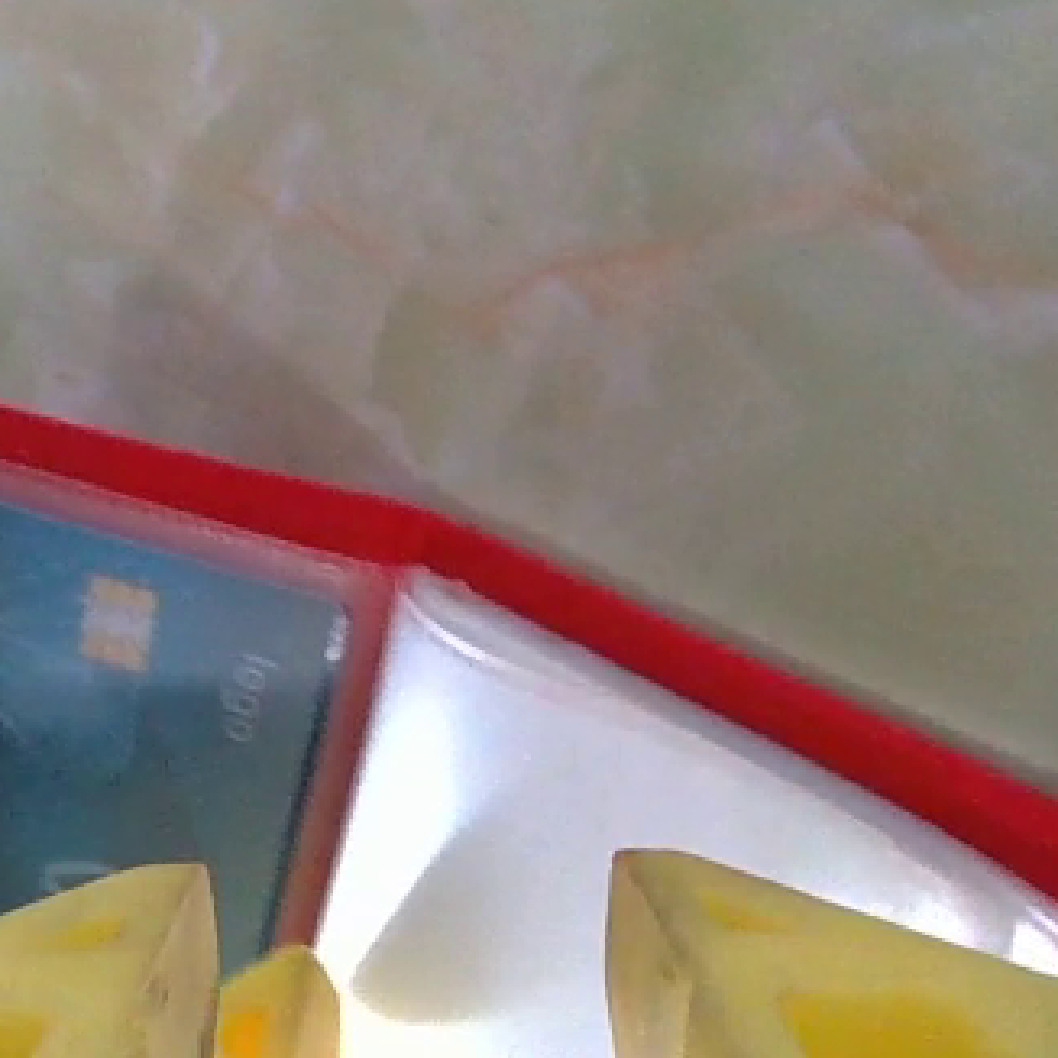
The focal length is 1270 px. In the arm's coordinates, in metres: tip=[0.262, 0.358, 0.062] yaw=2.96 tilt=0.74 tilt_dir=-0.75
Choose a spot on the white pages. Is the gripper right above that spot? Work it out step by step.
White pages: at (639, 781)
Spot straight below the gripper: (675, 759)
Error right in the picture ~ -0.004 m
Error up in the picture ~ -0.004 m
Picture right, in the arm's axes = (cos(yaw), sin(yaw)) = (cos(2.96), sin(2.96)) = (-0.984, 0.181)
Picture up, in the arm's axes = (-sin(yaw), cos(yaw)) = (-0.181, -0.984)
Move = error right * picture right + error up * picture up = -0.004 * (-0.984, 0.181) + (-0.004) * (-0.181, -0.984) = (0.005, 0.003) m
New position = tip + move = (0.262, 0.358) + (0.005, 0.003) = (0.267, 0.361) m
Distance to move = sqrt(0.005**2 + 0.003**2) = 0.006 m
Lined up (within 0.02 m)? 0.006 < 0.02, so yes
